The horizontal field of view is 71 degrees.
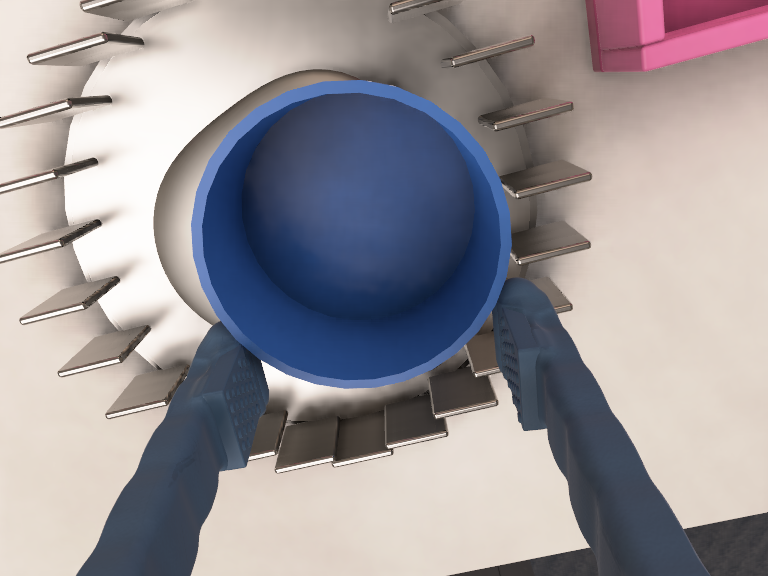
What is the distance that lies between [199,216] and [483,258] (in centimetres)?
8.7

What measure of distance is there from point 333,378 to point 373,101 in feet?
0.303

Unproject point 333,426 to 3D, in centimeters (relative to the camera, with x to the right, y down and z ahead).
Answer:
(-3.4, 9.2, 35.8)

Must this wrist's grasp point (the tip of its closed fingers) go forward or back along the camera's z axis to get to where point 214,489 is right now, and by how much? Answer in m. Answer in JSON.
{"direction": "back", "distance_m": 0.042}

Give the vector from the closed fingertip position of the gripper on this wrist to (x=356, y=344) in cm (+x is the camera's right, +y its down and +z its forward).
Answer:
(-0.7, 0.1, 1.3)

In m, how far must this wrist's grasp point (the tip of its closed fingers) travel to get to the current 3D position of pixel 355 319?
0.035

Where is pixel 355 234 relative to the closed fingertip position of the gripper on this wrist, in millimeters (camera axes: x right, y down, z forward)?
(-8, -39, 21)

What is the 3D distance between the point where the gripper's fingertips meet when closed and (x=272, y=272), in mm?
53

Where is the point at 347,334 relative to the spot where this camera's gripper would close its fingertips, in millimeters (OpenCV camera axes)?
(-11, -2, 20)

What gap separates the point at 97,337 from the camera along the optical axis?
13.52 inches

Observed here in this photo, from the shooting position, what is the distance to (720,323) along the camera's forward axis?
0.353 metres

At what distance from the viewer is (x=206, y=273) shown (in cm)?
15.4

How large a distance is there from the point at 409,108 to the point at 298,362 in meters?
0.092

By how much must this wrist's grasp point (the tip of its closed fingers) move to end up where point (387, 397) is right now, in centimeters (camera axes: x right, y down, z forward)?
(0.5, 5.5, 18.7)

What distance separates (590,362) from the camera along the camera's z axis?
0.363 meters

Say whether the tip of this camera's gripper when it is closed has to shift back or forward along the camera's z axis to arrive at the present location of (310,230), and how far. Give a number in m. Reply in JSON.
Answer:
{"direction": "forward", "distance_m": 0.020}

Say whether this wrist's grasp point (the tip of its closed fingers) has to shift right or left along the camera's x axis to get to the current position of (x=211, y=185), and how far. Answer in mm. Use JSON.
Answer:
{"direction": "left", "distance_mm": 44}

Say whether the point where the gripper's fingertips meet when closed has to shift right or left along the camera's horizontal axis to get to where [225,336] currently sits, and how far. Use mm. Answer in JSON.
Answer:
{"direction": "left", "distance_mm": 46}

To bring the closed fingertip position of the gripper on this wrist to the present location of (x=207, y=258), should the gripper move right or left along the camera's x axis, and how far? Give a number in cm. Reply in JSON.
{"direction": "left", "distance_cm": 4.8}

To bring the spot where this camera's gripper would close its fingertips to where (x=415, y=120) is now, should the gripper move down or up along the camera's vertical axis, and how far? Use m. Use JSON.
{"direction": "up", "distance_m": 0.076}
